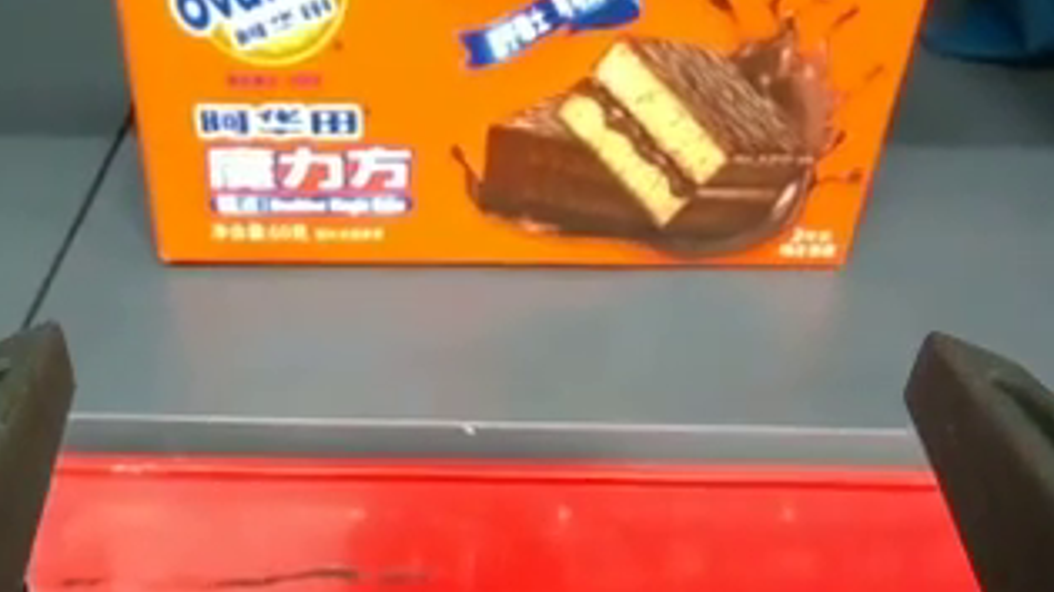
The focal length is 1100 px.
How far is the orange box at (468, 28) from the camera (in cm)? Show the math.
Actual size ~ 18.4 cm
Edges: (124, 26), (913, 32)
Size in the image = sqrt((913 - 124)**2 + (32 - 26)**2) = 789 px
Distance = focal length * actual size / size in the image = 1100 * 18.4 / 789 = 25.7 cm
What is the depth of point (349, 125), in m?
0.266
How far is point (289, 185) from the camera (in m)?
0.274
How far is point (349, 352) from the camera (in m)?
0.256
